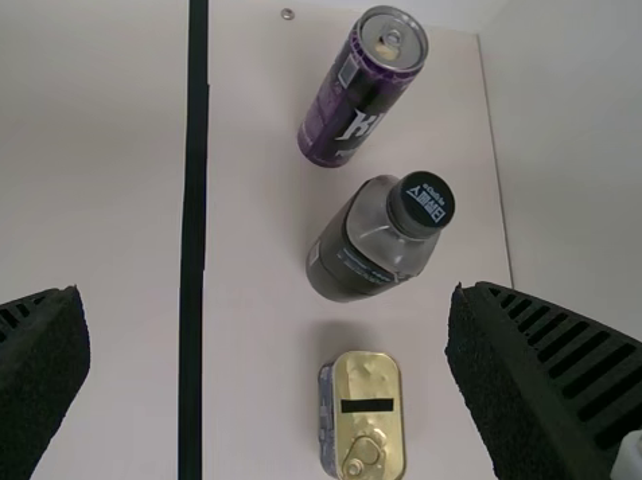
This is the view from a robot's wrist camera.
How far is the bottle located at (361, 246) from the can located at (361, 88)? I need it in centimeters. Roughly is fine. approx 12 centimeters
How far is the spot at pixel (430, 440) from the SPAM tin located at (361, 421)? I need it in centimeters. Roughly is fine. approx 9 centimeters
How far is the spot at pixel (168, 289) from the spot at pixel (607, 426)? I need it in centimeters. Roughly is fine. approx 39 centimeters
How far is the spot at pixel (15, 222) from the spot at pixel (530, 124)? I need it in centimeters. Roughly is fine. approx 47 centimeters
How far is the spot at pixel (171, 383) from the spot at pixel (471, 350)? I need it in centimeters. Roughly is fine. approx 35 centimeters
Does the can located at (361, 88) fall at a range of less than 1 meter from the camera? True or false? True.
